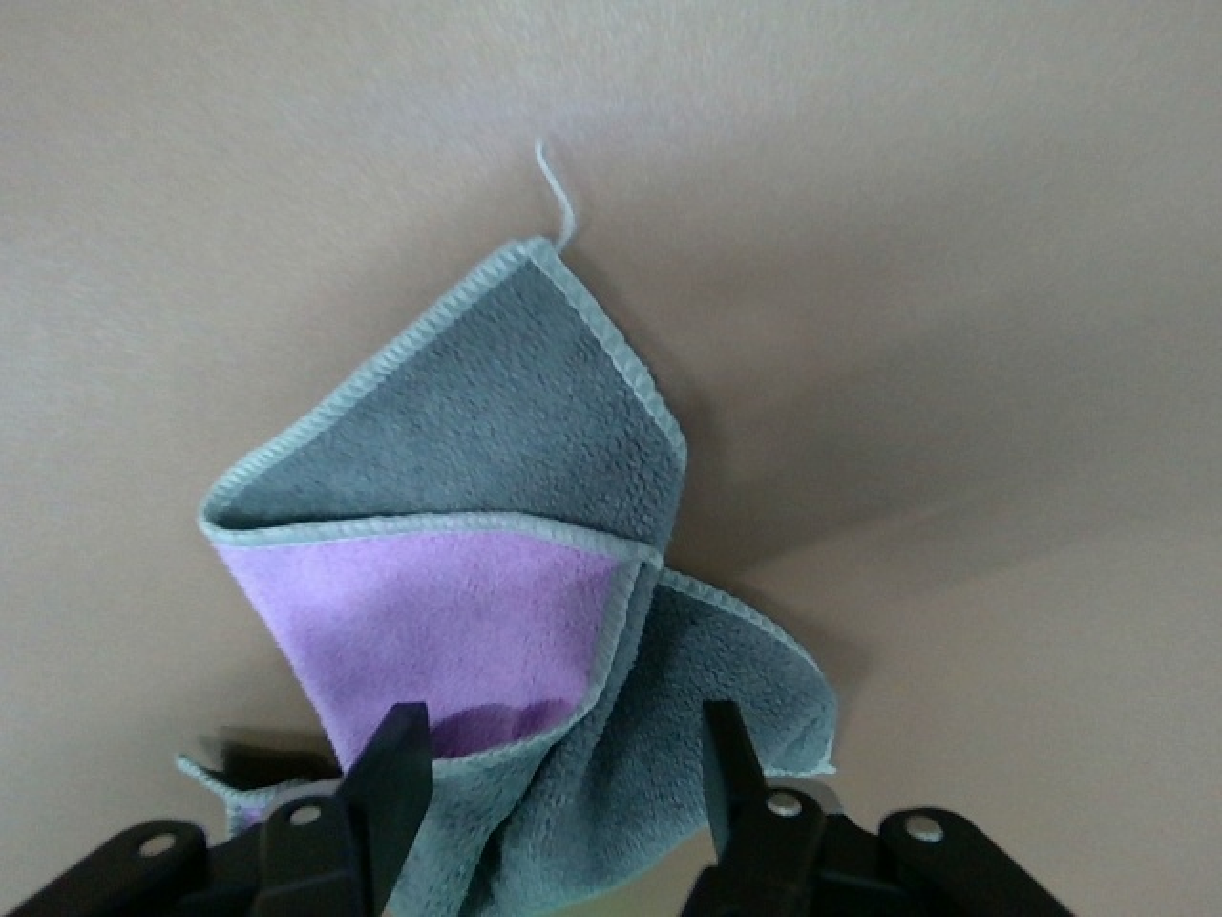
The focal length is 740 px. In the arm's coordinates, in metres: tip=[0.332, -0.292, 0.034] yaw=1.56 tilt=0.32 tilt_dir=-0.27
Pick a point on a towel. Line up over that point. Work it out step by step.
Towel: at (506, 574)
Spot straight below the gripper: (576, 679)
Error right in the picture ≈ -0.020 m
Error up in the picture ≈ 0.016 m
Picture right, in the arm's axes = (cos(yaw), sin(yaw)) = (cos(1.56), sin(1.56)) = (0.011, 1.000)
Picture up, in the arm's axes = (-sin(yaw), cos(yaw)) = (-1.000, 0.011)
Move = error right × picture right + error up × picture up = -0.020 × (0.011, 1.000) + 0.016 × (-1.000, 0.011) = (-0.016, -0.020) m
Target = tip + move = (0.332, -0.292) + (-0.016, -0.020) = (0.316, -0.312) m
Length of the move = √((-0.016)² + (-0.020)²) = 0.026 m
Already lined up (within 0.02 m)? 0.026 ≥ 0.02, so no
